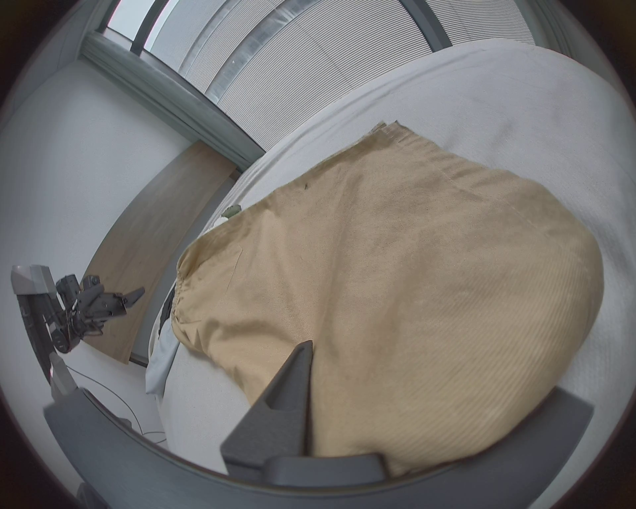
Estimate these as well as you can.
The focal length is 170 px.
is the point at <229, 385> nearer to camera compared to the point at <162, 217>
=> Yes.
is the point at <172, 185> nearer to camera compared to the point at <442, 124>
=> No.
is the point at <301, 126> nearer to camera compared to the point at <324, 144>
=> No.
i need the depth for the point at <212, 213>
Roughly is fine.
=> 102 cm.
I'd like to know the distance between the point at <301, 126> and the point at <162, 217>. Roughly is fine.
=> 93 cm.
